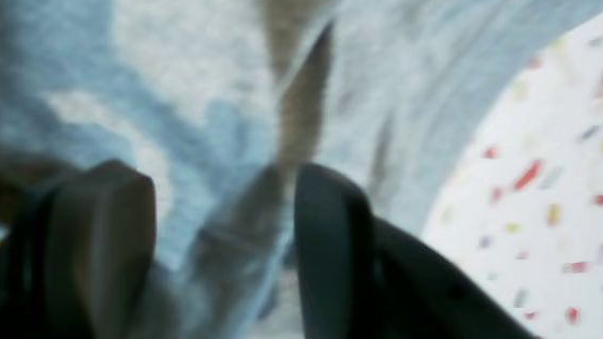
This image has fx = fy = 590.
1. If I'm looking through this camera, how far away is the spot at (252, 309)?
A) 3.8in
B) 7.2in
B
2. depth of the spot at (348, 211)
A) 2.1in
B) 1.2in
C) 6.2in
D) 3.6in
D
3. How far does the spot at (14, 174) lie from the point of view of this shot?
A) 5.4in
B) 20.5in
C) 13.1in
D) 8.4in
A
